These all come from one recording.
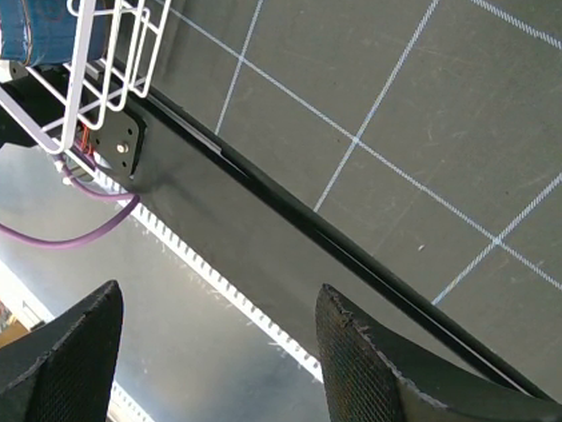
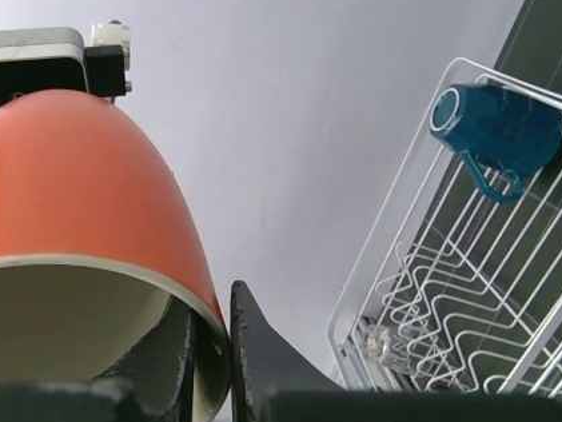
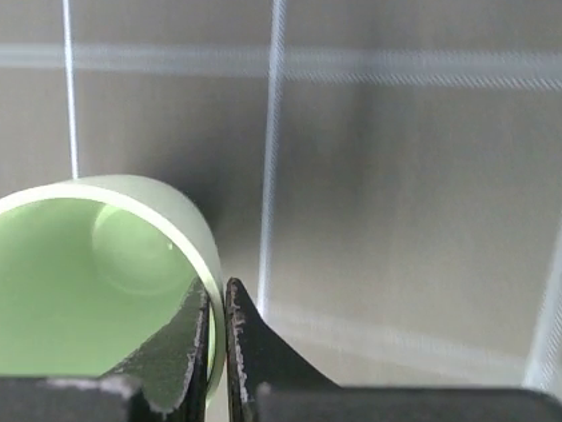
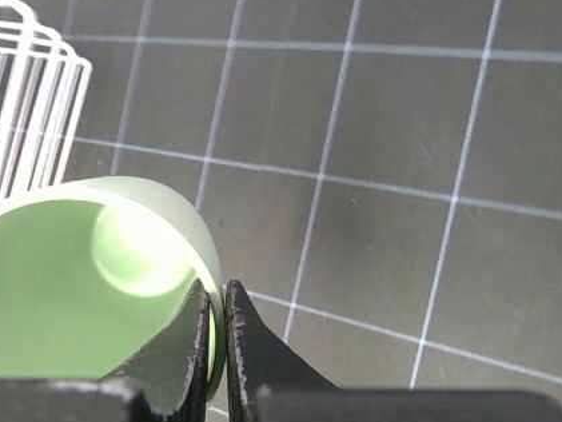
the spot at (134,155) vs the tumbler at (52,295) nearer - The tumbler at (52,295).
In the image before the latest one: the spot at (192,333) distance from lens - 10.2 centimeters.
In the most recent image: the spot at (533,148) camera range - 38.6 centimeters.
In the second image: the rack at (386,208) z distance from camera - 84.5 centimeters.
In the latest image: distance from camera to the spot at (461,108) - 40.5 centimeters.
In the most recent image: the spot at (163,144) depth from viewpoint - 49.7 centimeters.
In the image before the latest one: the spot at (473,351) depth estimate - 20.3 centimeters.
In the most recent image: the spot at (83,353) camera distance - 17.1 centimeters.
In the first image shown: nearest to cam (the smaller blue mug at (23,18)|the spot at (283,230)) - The smaller blue mug at (23,18).
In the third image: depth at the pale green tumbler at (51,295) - 17.2 centimeters.
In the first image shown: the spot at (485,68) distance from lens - 29.7 centimeters.
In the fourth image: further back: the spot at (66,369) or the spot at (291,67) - The spot at (291,67).
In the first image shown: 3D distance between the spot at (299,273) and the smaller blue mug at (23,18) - 28.7 centimeters.
